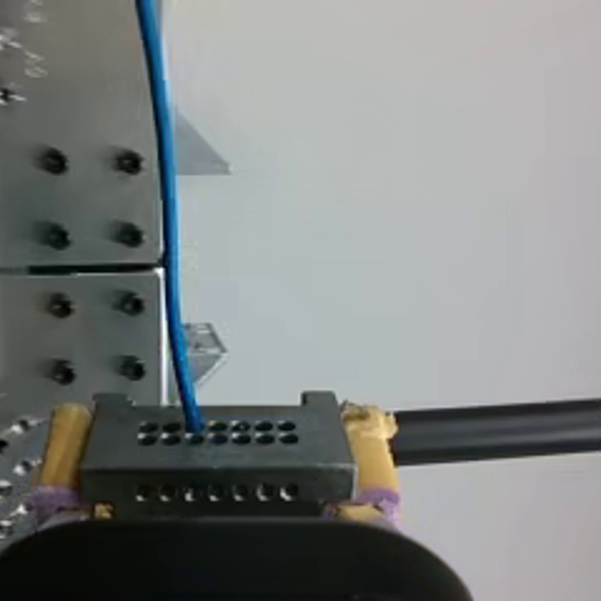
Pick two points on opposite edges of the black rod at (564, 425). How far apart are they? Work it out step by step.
Physical size: about 2.7 cm
Opposite edges: (563, 402), (566, 452)
Apparent size = sqrt((566 - 563)^2 + (452 - 402)^2) = 50 px
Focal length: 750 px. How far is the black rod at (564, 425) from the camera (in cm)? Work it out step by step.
Distance from the camera = focal length * physical size / apparent size = 750 * 2.7 / 50 = 40.5 cm
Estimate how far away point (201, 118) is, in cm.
34.2
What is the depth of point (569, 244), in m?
0.390
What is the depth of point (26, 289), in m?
0.315
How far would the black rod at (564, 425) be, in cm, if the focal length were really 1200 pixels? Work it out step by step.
Distance from the camera = focal length * physical size / apparent size = 1200 * 2.7 / 50 = 64.8 cm
